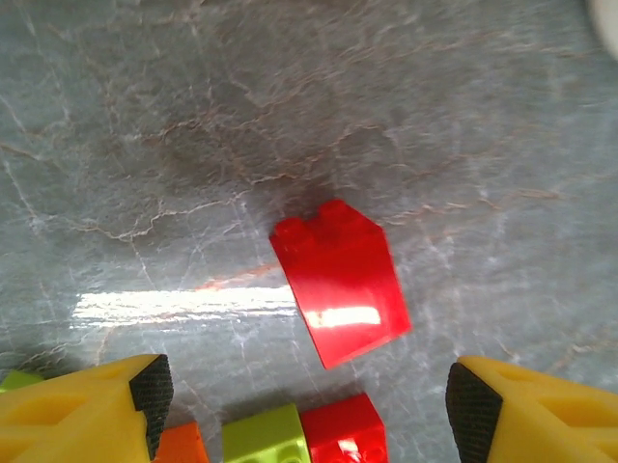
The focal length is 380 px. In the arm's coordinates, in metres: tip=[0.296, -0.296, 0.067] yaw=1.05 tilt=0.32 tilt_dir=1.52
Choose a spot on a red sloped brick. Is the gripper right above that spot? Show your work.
Red sloped brick: pixel (341, 294)
Going straight down, the gripper lands at: (269, 285)
Offset right in the picture ~ 0.015 m
Offset up in the picture ~ 0.010 m, after correcting for the viewing angle (in raw pixels, the point is below the landing spot)
Picture right, in the arm's axes = (cos(yaw), sin(yaw)) = (cos(1.05), sin(1.05)) = (0.498, 0.867)
Picture up, in the arm's axes = (-sin(yaw), cos(yaw)) = (-0.867, 0.498)
Move = offset right * picture right + offset up * picture up = 0.015 * (0.498, 0.867) + 0.010 * (-0.867, 0.498) = (-0.001, 0.018) m
Target = tip + move = (0.296, -0.296) + (-0.001, 0.018) = (0.295, -0.278) m
Length of the move = sqrt((-0.001)**2 + 0.018**2) = 0.018 m
Lined up (within 0.02 m)? 0.018 < 0.02, so yes
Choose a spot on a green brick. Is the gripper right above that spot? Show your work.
Green brick: pixel (266, 440)
Going straight down, the gripper lands at: (269, 285)
Offset right in the picture ~ -0.008 m
Offset up in the picture ~ -0.059 m
Picture right, in the arm's axes = (cos(yaw), sin(yaw)) = (cos(1.05), sin(1.05)) = (0.498, 0.867)
Picture up, in the arm's axes = (-sin(yaw), cos(yaw)) = (-0.867, 0.498)
Move = offset right * picture right + offset up * picture up = -0.008 * (0.498, 0.867) + (-0.059) * (-0.867, 0.498) = (0.047, -0.036) m
Target = tip + move = (0.296, -0.296) + (0.047, -0.036) = (0.343, -0.332) m
Length of the move = sqrt(0.047**2 + (-0.036)**2) = 0.059 m
Lined up (within 0.02 m)? 0.059 >= 0.02, so no
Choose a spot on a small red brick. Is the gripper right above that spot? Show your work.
Small red brick: pixel (350, 434)
Going straight down, the gripper lands at: (269, 285)
Offset right in the picture ~ 0.026 m
Offset up in the picture ~ -0.061 m
Picture right, in the arm's axes = (cos(yaw), sin(yaw)) = (cos(1.05), sin(1.05)) = (0.498, 0.867)
Picture up, in the arm's axes = (-sin(yaw), cos(yaw)) = (-0.867, 0.498)
Move = offset right * picture right + offset up * picture up = 0.026 * (0.498, 0.867) + (-0.061) * (-0.867, 0.498) = (0.066, -0.008) m
Target = tip + move = (0.296, -0.296) + (0.066, -0.008) = (0.362, -0.304) m
Length of the move = sqrt(0.066**2 + (-0.008)**2) = 0.066 m
Lined up (within 0.02 m)? 0.066 >= 0.02, so no
